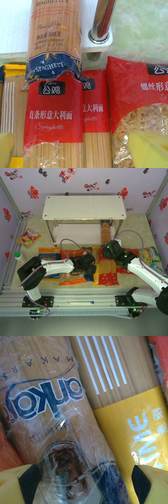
Projected onto the approach axis, the distance from the fingertips to the red bag at <144, 105> comes to 94 mm.
To reach the red bag at <144, 105>, the hand has to go right.
